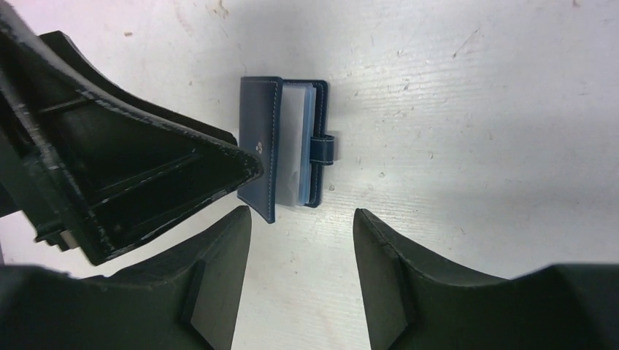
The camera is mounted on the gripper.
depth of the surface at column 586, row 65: 0.18 m
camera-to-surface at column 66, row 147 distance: 0.12 m
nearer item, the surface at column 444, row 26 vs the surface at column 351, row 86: the surface at column 444, row 26
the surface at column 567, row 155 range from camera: 0.19 m
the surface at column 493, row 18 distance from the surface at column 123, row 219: 0.24 m
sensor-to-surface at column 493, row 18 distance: 0.20 m
